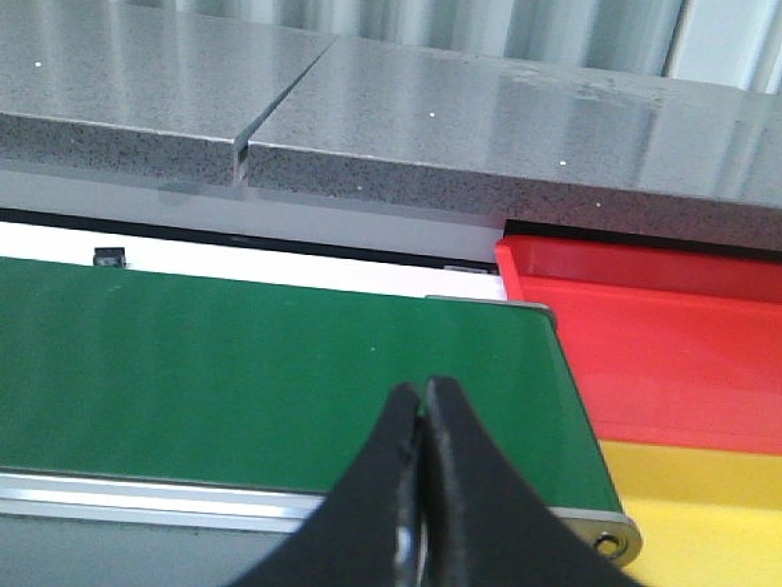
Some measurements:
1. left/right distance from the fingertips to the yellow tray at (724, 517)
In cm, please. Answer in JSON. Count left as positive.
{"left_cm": -15.4}
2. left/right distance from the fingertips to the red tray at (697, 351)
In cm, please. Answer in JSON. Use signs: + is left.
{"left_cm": -20.2}
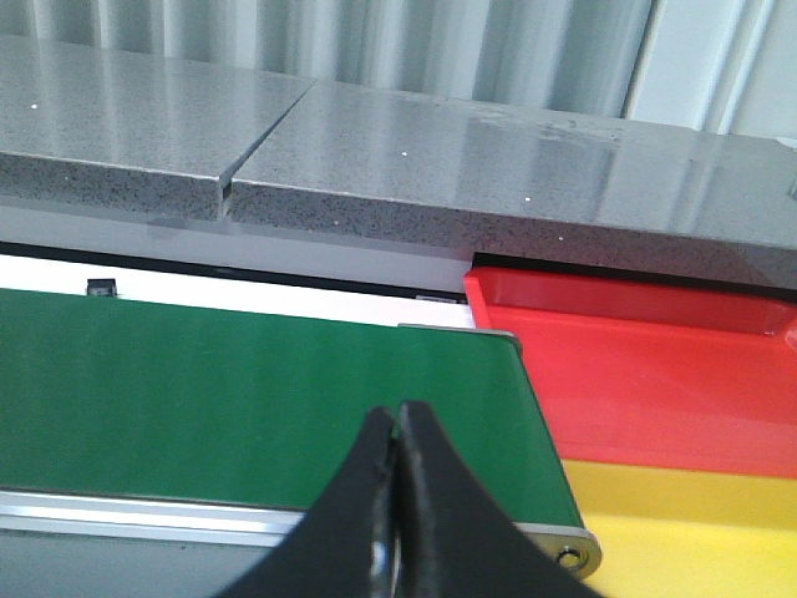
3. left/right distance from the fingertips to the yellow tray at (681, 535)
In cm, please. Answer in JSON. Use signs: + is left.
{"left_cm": -15.5}
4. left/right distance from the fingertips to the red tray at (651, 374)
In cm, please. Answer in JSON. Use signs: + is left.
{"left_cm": -20.2}
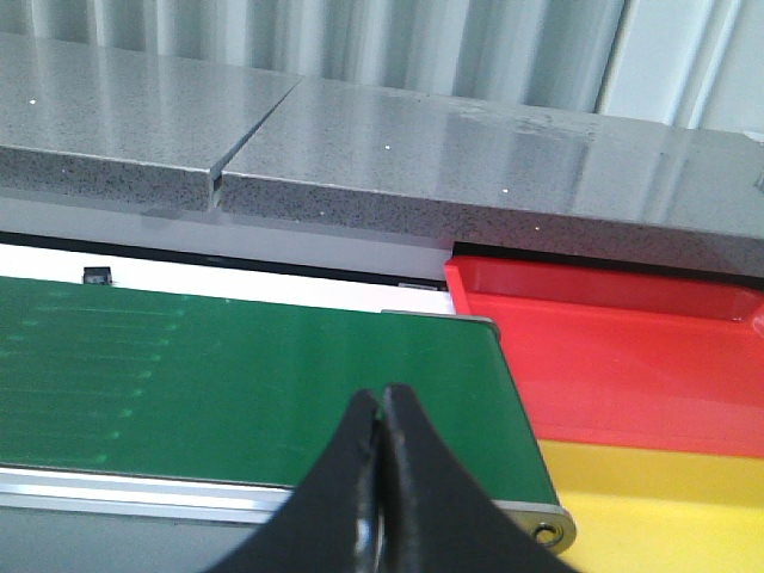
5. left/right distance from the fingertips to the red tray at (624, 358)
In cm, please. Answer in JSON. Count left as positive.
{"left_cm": -20.2}
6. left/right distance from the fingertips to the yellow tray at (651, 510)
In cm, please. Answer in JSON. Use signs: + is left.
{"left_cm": -15.4}
